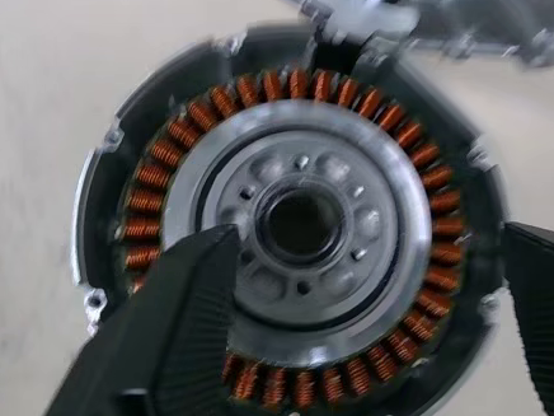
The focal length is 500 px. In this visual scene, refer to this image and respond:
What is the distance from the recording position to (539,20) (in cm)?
9.0

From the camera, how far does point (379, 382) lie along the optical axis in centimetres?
11.0

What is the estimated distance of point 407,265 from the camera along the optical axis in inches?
4.48

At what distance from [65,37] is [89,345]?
0.108 m

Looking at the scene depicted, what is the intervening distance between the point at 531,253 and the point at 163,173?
0.255ft

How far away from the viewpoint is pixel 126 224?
0.369ft

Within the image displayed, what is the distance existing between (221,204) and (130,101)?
30 mm

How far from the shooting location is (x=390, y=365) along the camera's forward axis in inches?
4.33

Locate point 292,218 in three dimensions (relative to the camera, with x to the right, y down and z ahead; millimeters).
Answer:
(4, 2, 114)

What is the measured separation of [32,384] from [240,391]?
0.054 m

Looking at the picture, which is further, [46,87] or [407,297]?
[46,87]

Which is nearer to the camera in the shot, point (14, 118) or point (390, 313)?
point (390, 313)

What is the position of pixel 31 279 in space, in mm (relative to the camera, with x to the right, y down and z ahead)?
(-61, 18, 131)

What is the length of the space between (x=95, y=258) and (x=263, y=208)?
0.120ft

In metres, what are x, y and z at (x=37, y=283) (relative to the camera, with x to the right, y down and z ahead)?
(-0.059, 0.019, 0.131)

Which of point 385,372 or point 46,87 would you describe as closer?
point 385,372

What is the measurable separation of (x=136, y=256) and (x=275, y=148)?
0.127 feet

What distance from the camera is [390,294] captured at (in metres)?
0.112

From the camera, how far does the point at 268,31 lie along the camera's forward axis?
0.118m

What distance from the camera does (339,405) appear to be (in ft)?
0.355

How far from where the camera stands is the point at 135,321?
0.222 feet
